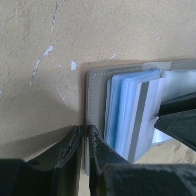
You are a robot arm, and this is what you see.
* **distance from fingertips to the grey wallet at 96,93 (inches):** 1.3
